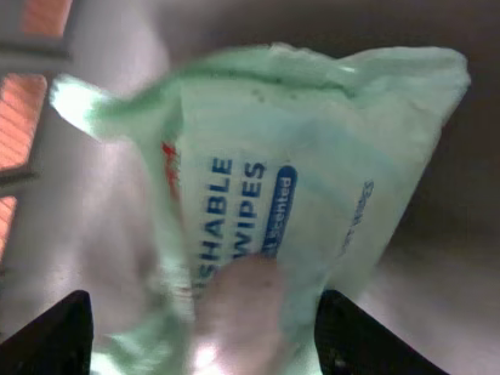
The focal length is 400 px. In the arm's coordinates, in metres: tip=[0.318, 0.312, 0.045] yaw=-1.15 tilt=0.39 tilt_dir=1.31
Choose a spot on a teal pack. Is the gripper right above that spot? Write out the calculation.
Teal pack: pixel (284, 134)
Spot straight below the gripper: (222, 270)
Gap right in the image ≈ 0.020 m
Gap up in the image ≈ 0.045 m
Image right, in the arm's axes = (cos(yaw), sin(yaw)) = (cos(-1.15), sin(-1.15)) = (0.408, -0.913)
Image up, in the arm's axes = (-sin(yaw), cos(yaw)) = (0.913, 0.408)
Move = gap right × image right + gap up × image up = 0.020 × (0.408, -0.913) + 0.045 × (0.913, 0.408) = (0.049, 0.000) m
New position = tip + move = (0.318, 0.312) + (0.049, 0.000) = (0.367, 0.312) m
Length of the move = √(0.049² + 0.000²) = 0.049 m
Lined up (within 0.02 m)? 0.049 ≥ 0.02, so no
